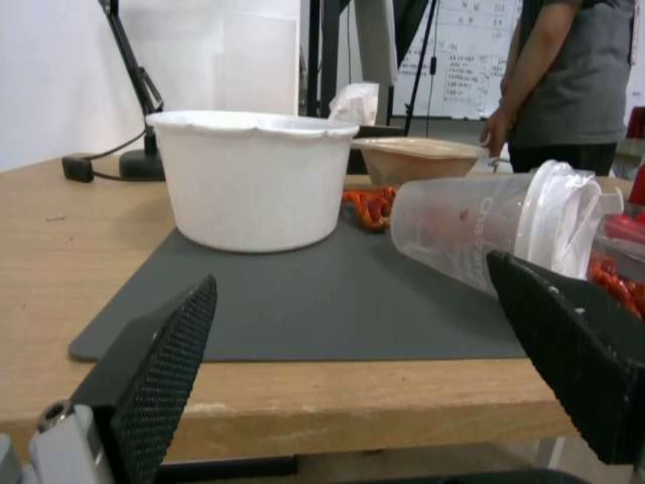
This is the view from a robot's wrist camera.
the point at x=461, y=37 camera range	2.540m
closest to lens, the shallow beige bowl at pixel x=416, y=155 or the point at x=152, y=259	the point at x=152, y=259
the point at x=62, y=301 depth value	0.232m
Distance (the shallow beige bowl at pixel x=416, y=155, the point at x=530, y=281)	0.387m
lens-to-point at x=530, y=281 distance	0.095m
